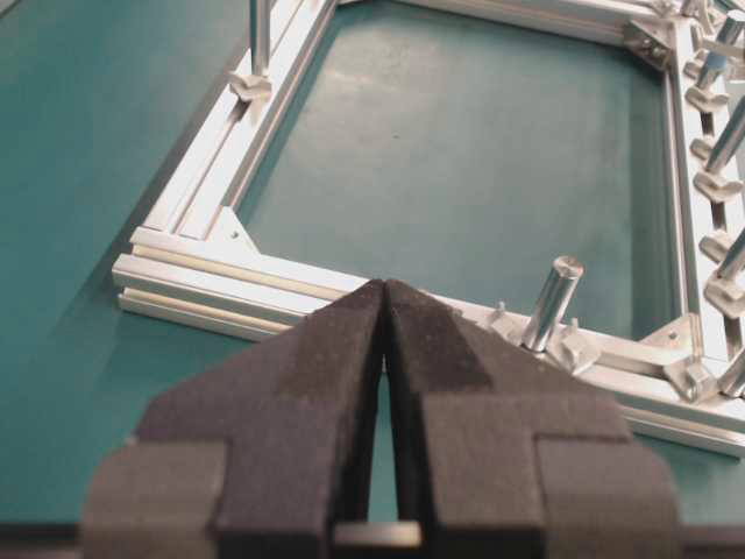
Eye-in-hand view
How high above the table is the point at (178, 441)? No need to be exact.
Approx. 24 centimetres.
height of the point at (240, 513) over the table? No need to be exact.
Approx. 24 centimetres.
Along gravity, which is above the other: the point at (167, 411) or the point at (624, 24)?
The point at (167, 411).
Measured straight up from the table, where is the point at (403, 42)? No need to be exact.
Approx. 0 centimetres.
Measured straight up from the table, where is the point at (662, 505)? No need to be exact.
Approx. 24 centimetres.
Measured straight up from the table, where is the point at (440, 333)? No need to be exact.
Approx. 22 centimetres.
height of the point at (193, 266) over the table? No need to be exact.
Approx. 2 centimetres.
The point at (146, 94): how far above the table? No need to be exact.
Approx. 0 centimetres.
